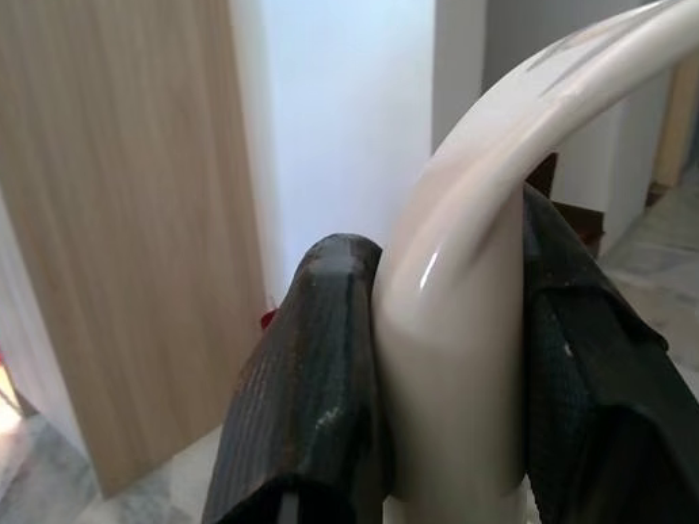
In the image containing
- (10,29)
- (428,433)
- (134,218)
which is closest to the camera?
(428,433)

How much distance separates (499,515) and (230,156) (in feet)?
3.396

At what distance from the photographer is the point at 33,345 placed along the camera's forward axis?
3.195ft

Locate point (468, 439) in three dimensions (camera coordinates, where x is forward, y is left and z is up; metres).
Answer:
(0.067, -0.015, -0.022)

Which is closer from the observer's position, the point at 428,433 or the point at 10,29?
the point at 428,433

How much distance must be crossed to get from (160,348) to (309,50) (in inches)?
23.68

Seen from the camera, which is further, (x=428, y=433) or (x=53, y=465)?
(x=53, y=465)

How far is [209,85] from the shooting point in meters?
0.973

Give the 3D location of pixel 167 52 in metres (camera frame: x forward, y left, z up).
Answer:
(0.903, 0.297, 0.344)

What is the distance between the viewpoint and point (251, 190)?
3.636 feet

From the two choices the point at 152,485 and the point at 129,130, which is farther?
the point at 152,485

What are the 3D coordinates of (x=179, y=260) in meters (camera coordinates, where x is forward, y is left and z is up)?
(1.022, 0.312, 0.003)

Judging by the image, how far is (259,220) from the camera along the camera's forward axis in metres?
1.135

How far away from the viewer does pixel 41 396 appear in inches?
42.76

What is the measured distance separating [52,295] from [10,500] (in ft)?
1.534

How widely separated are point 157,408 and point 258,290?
305 mm

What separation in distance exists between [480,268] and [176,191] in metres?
0.985

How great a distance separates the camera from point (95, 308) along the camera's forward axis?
3.040ft

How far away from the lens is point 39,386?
3.483 ft

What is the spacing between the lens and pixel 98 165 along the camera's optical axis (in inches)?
34.41

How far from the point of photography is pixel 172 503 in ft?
3.366

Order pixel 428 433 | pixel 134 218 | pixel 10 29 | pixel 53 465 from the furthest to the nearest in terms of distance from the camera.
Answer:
pixel 53 465 → pixel 134 218 → pixel 10 29 → pixel 428 433

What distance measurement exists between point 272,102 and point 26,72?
0.375 meters
